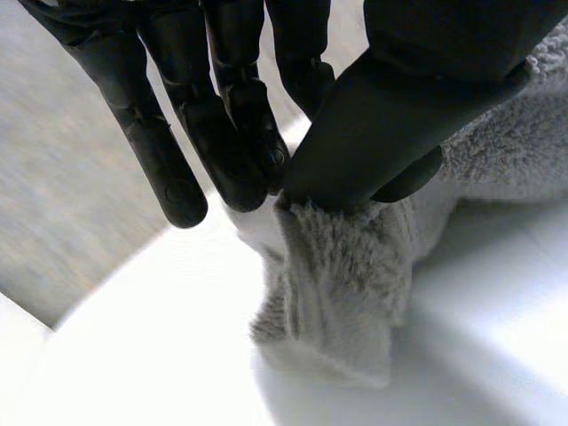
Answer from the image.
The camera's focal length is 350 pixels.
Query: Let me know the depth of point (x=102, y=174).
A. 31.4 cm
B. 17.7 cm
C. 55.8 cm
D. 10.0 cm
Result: C
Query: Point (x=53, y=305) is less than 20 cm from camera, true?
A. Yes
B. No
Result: B
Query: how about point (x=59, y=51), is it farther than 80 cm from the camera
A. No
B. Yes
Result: A
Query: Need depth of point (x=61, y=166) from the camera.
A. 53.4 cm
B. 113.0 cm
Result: A
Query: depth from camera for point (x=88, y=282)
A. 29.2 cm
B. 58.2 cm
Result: B
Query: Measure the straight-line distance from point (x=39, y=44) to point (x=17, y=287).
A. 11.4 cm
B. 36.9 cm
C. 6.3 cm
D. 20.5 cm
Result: B
